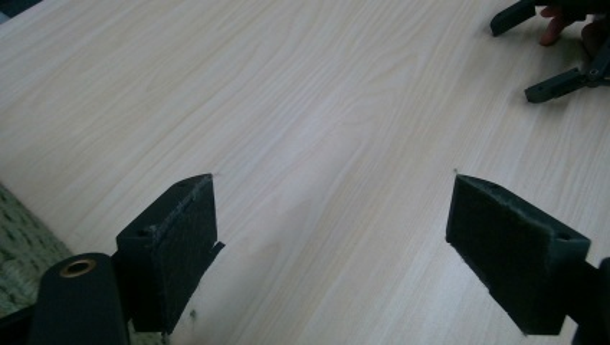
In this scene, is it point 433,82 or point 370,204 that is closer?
point 370,204

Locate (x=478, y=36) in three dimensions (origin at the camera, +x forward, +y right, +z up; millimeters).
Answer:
(339, 189, 149)

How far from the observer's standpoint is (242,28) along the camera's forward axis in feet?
1.073

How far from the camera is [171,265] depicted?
0.070 m

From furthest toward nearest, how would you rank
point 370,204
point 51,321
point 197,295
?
point 370,204
point 197,295
point 51,321

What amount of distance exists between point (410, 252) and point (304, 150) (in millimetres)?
117

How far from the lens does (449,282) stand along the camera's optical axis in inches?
8.90

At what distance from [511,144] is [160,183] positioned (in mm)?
305

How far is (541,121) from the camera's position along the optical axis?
0.961ft

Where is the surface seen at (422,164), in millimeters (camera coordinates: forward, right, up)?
(266, 100, 7)

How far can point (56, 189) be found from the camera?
0.243 metres

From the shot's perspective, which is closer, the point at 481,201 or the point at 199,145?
the point at 481,201

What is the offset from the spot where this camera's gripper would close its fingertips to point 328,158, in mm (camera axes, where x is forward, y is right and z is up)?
(151, 10, 19)

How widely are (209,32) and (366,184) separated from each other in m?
0.226

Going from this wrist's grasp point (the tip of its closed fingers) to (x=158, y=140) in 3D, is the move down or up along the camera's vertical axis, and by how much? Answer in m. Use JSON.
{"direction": "up", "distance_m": 0.035}

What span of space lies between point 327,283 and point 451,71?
244mm

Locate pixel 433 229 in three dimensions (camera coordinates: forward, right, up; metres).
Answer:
(0.243, 0.100, -0.044)

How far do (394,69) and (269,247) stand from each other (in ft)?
0.698

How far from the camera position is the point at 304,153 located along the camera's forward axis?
26.5 centimetres

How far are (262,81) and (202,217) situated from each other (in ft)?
0.767

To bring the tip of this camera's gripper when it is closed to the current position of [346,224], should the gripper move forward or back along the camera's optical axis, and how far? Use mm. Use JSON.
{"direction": "forward", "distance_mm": 127}

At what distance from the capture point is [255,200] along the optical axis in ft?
0.805

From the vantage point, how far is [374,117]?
0.935 feet

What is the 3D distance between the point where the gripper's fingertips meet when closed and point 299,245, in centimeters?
12.8

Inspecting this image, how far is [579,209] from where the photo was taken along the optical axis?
0.256 metres

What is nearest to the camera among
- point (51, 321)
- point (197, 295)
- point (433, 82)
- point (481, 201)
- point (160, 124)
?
point (51, 321)

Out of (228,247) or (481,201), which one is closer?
(481,201)
